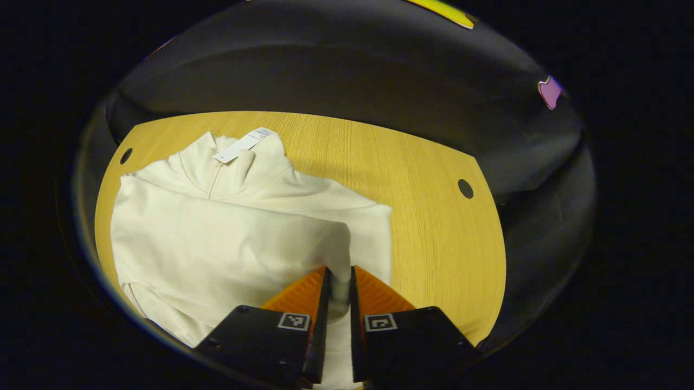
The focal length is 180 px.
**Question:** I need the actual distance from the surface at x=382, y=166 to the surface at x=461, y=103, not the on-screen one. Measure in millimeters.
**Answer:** 247 millimeters.

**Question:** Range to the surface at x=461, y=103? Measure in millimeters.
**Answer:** 253 millimeters.

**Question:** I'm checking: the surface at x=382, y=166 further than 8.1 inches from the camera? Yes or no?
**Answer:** Yes.

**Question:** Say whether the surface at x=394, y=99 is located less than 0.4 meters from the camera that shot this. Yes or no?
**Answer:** Yes.

